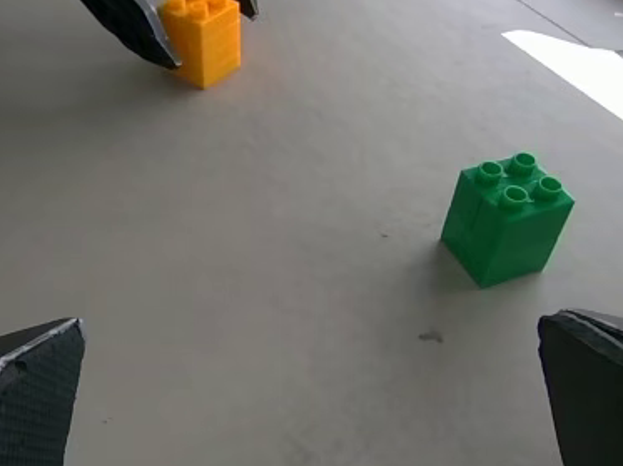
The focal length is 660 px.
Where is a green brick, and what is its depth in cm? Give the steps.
Pixel: (510, 209)
Endpoints: (456, 257), (554, 179)
Size in pixels = √((554 - 456)² + (257 - 179)²) = 125 px
Real size ≈ 4.7 cm
Distance = focal length × real size / size in pixels = 660 × 4.7 / 125 = 24.8 cm
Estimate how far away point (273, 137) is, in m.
0.32
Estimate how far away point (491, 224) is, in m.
0.24
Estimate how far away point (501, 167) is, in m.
0.25
